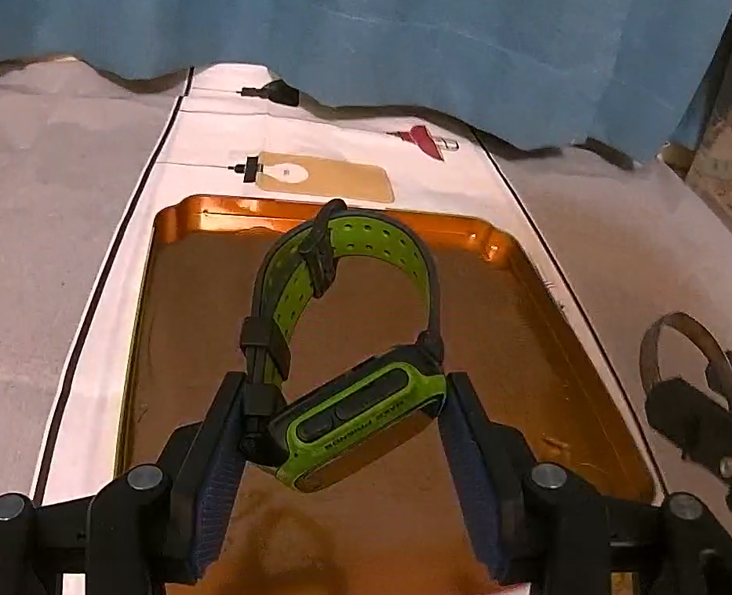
* **the green watch at x=358, y=417 camera depth:** 0.10m
* **the surface at x=582, y=501 camera distance:** 0.07m
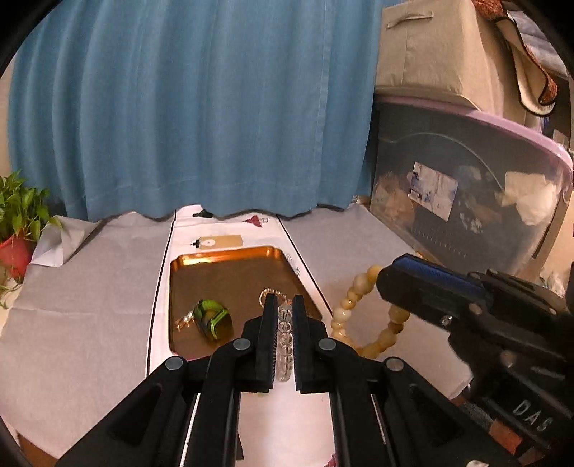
* **the green watch at x=212, y=317 camera depth:** 0.31m
* **the surface at x=178, y=181 camera distance:** 0.59m
